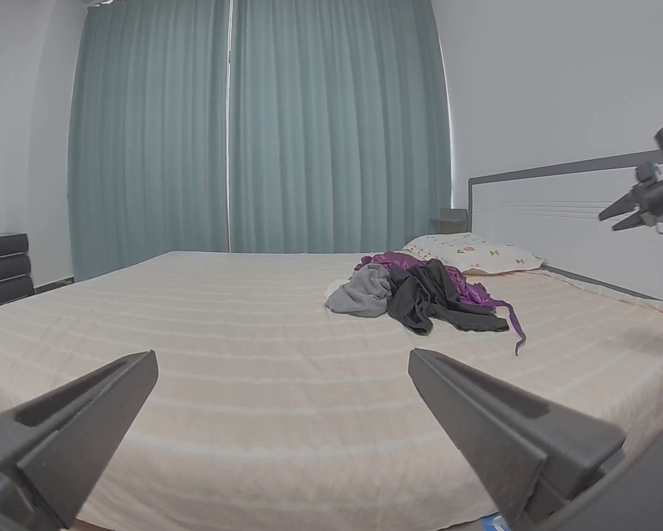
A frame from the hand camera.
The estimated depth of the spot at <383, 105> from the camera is 1.82 m.
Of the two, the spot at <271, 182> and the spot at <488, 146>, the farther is the spot at <271, 182>.
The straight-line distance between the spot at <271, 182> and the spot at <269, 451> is 1.81 m.
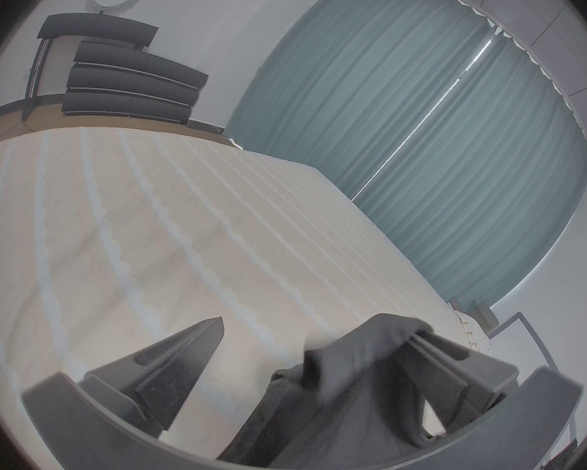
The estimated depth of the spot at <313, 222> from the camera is 0.46 m.
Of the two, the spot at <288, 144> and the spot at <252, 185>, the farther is the spot at <288, 144>.
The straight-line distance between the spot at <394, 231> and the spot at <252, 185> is 1.28 m.
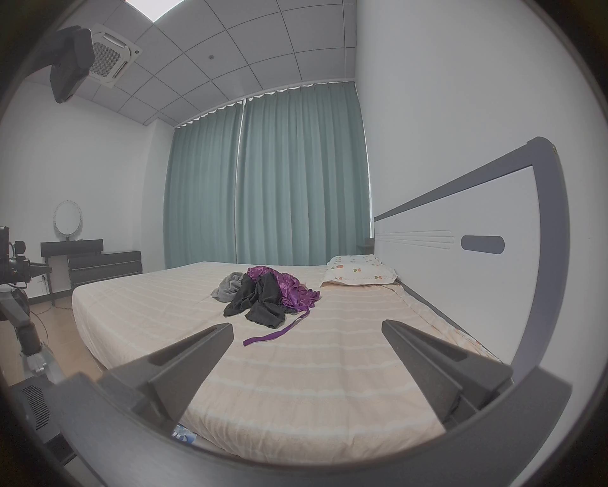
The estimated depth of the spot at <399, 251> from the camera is 0.86 m.
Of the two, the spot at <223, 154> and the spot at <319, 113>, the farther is the spot at <223, 154>.
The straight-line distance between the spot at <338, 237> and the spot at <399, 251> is 1.03 m.
